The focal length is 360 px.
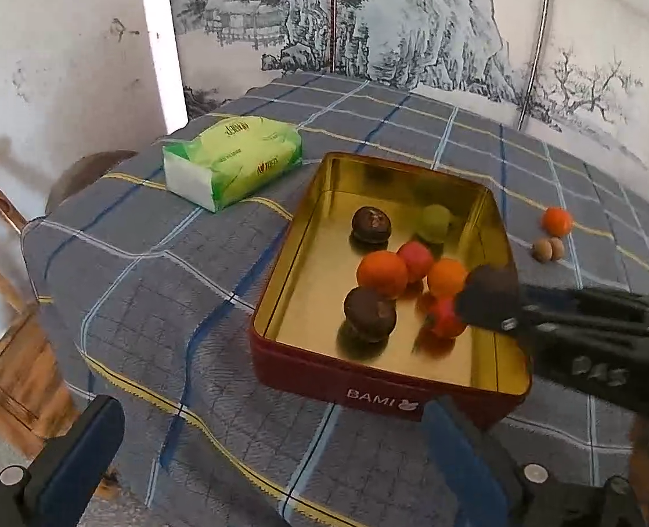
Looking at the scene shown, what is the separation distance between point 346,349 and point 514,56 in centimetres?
81.8

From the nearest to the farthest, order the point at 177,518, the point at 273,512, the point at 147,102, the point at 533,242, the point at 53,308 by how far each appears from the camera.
the point at 273,512, the point at 177,518, the point at 53,308, the point at 533,242, the point at 147,102

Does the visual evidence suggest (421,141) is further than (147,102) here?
No

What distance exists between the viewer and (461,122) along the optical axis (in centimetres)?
62.3

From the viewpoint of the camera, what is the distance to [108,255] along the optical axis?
11.48 inches

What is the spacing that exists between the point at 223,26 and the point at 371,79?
1.430ft

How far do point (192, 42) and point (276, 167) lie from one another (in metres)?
0.823

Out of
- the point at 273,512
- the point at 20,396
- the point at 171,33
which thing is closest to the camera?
the point at 273,512

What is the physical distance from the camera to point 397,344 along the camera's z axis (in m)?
0.252

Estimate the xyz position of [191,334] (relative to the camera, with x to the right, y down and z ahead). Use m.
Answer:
(-0.089, 0.047, 0.225)

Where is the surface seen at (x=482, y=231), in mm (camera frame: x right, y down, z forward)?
(160, -34, 335)

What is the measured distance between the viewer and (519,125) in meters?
0.755

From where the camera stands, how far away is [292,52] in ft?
2.719

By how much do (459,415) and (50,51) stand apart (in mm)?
1047

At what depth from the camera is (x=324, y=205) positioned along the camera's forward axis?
36.2cm

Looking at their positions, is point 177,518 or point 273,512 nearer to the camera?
point 273,512

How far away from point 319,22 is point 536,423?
2.987ft

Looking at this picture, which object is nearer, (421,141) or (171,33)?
(421,141)

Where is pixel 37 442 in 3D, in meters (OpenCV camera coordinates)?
(-0.459, 0.287, 0.383)

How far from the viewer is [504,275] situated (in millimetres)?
178

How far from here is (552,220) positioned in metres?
0.367

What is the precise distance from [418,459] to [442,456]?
0.411 ft

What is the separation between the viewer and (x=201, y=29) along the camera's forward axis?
833mm
